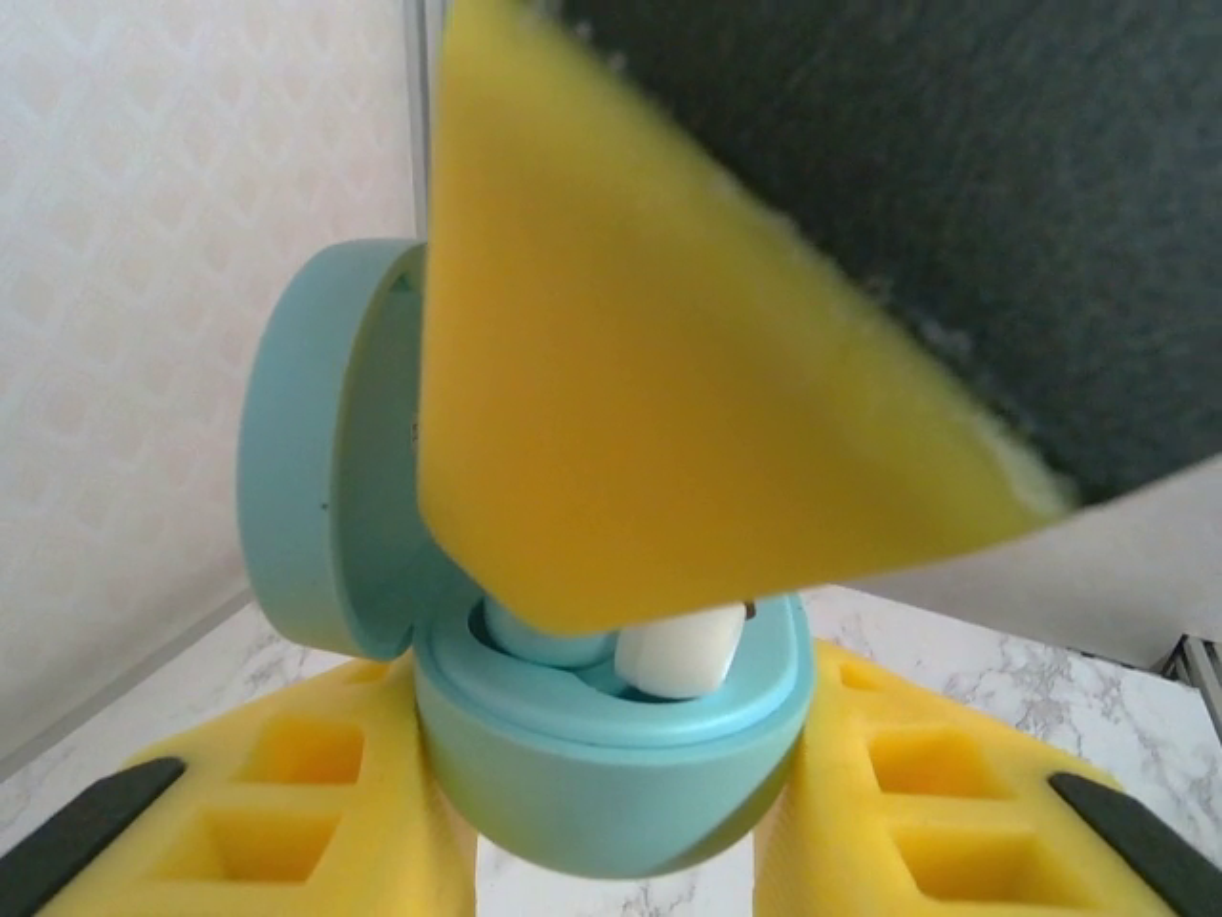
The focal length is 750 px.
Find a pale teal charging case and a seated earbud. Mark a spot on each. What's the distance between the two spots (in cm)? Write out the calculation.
Pale teal charging case: pixel (592, 778), depth ≈ 5.8 cm
Seated earbud: pixel (676, 658), depth ≈ 6.1 cm
Gap in the image plane ≈ 1.1 cm
Depth gap = 6.1 - 5.8 = 0.3 cm
Straight-line distance = sqrt(gap in the image plane^2 + depth gap^2) = sqrt(1.1^2 + 0.3^2) = 1.1 cm
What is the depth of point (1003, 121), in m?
0.030
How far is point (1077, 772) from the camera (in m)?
0.063
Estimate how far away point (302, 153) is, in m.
0.569
